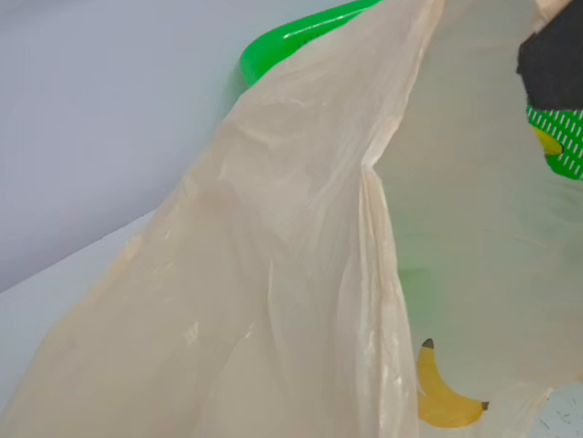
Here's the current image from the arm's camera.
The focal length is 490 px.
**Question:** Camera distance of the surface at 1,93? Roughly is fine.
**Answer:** ~450mm

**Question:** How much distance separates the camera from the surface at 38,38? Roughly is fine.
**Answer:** ~449mm

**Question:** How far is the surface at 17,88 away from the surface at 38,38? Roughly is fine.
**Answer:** ~45mm

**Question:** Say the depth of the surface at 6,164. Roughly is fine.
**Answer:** ~472mm

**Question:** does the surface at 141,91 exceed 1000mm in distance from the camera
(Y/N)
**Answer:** N

